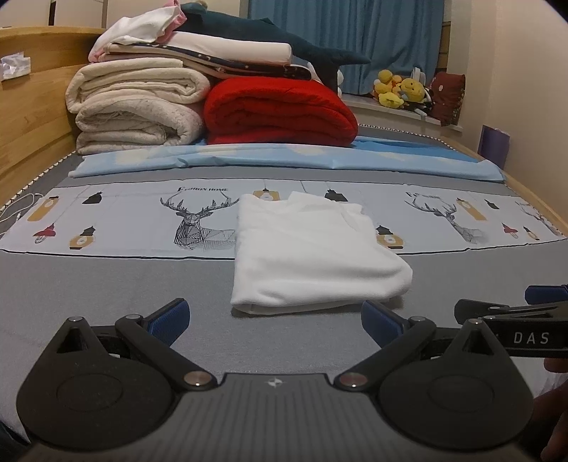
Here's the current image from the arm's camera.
estimated 3D distance, the spot at column 475, row 296 to the spot at column 227, row 281 = 419 mm
depth reading for the spot at column 121, row 121 = 787 mm
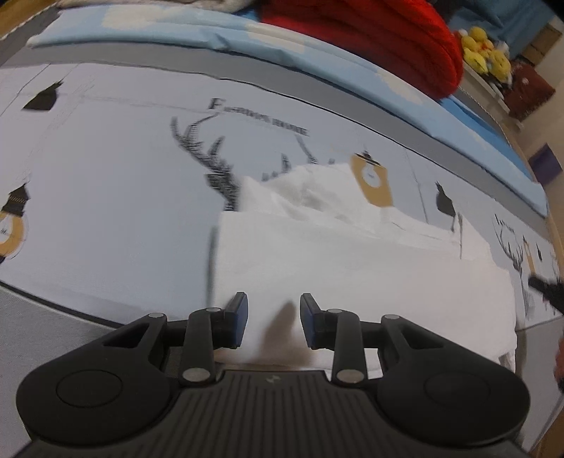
estimated 3D distance, the spot at column 181, row 220 to the spot at column 250, row 22 = 439 mm
depth reading for the spot at column 372, row 54 = 490 mm
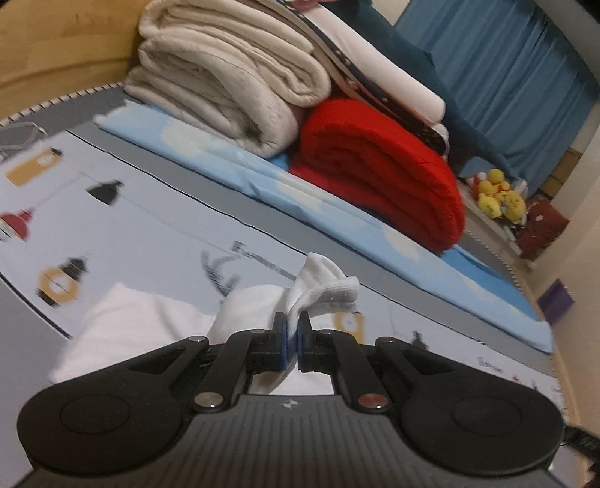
estimated 3D distance, the spot at column 122, row 323 to the spot at column 57, row 238 = 158 mm
depth reading for the spot at column 208, row 465 = 39 mm
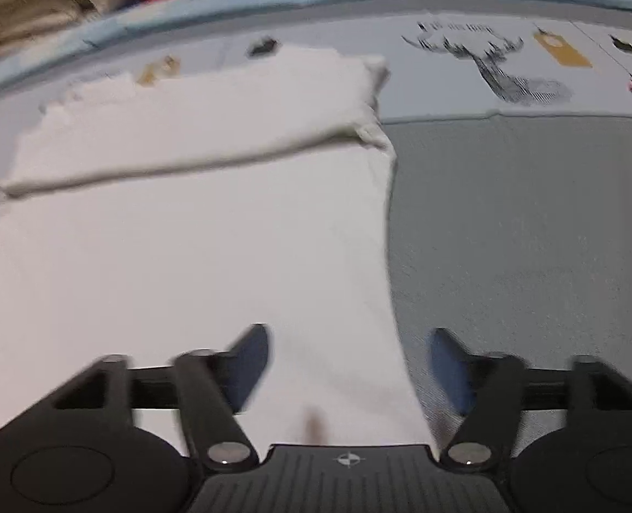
estimated 3D distance, the spot at column 627, row 512 to the spot at column 433, row 55 = 548 mm
depth reading for the spot at column 294, row 209 = 329 mm
